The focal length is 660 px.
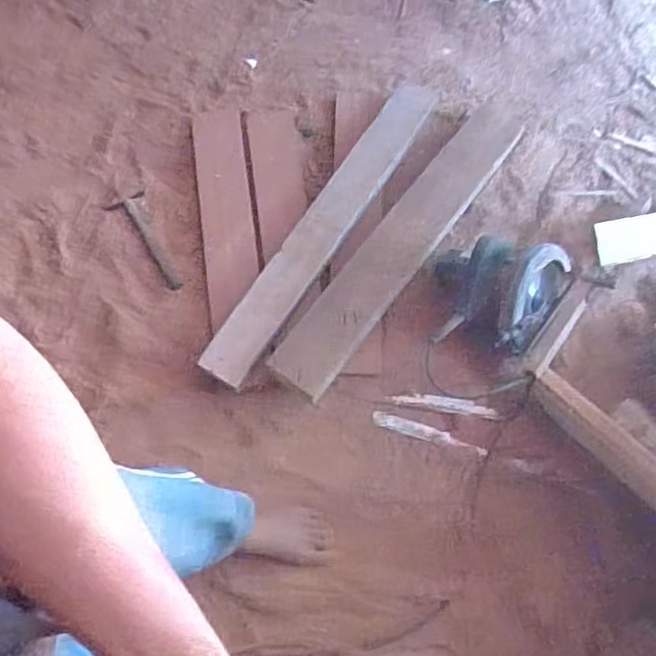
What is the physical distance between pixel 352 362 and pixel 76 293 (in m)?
0.56

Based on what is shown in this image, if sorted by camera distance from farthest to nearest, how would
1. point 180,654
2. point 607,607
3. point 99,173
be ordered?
point 99,173, point 607,607, point 180,654

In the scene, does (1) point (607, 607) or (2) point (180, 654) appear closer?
(2) point (180, 654)

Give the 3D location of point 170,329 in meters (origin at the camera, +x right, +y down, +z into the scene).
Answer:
(-0.302, 0.003, 1.257)

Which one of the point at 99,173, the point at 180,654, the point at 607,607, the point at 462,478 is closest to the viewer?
the point at 180,654

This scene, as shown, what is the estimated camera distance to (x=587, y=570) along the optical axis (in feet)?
3.54

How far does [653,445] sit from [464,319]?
36.2 cm

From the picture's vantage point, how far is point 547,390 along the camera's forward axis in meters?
1.12

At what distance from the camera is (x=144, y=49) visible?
1.45 metres

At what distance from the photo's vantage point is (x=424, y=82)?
129.5 cm

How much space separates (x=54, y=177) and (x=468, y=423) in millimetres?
998

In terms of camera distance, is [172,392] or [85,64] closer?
[172,392]

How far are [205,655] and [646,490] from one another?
908 millimetres

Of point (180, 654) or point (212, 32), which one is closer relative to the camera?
point (180, 654)

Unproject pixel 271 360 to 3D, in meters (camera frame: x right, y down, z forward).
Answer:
(-0.098, 0.057, 1.143)

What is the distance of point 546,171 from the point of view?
1.24m

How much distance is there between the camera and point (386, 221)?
3.920 feet

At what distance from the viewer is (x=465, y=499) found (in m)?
1.17

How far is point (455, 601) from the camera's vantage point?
1126mm

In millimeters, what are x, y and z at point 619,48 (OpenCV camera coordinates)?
(549, -527, 1239)

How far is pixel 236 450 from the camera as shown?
48.57 inches

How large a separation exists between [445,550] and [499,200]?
2.123ft

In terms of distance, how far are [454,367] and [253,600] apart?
1.772ft
